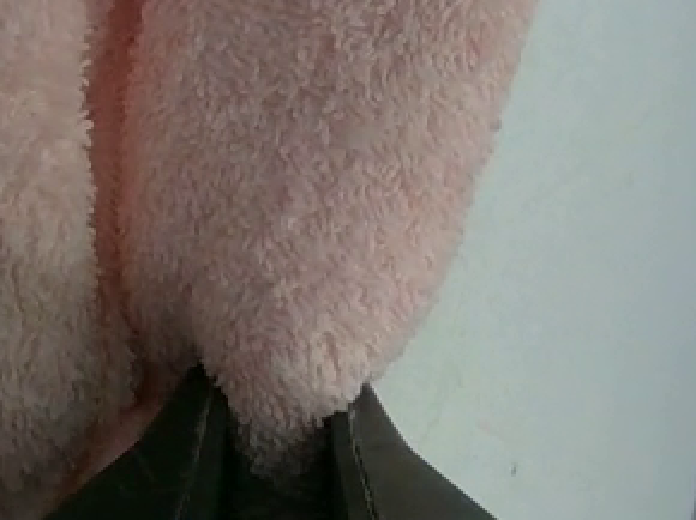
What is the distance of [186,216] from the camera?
0.126 meters

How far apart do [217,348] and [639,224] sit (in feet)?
1.082

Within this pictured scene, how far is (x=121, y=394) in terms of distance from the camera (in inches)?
5.42

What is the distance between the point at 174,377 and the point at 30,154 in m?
0.038

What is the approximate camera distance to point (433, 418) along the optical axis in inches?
10.52

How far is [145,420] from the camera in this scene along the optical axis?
139 mm

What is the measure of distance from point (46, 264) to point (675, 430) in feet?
1.499

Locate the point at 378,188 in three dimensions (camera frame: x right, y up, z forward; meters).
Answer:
(0.004, 0.009, 0.124)

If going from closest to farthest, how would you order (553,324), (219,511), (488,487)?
(219,511), (488,487), (553,324)

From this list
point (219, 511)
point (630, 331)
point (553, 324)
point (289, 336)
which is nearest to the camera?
point (219, 511)

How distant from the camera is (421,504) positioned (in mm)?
90

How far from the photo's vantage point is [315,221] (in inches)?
4.80

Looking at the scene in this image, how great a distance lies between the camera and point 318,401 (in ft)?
0.405

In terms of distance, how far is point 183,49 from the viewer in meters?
0.125

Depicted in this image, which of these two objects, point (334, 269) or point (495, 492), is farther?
point (495, 492)

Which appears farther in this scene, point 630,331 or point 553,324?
point 630,331

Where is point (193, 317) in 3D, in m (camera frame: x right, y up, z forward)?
(-0.021, -0.008, 0.128)

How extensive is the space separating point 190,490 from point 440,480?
0.026 meters

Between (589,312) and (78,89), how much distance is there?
28.6 centimetres

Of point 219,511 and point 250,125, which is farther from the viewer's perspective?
point 250,125

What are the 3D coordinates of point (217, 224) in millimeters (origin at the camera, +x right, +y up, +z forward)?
(-17, 5, 124)

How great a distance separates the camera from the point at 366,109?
0.400ft

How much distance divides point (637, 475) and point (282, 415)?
37.7cm
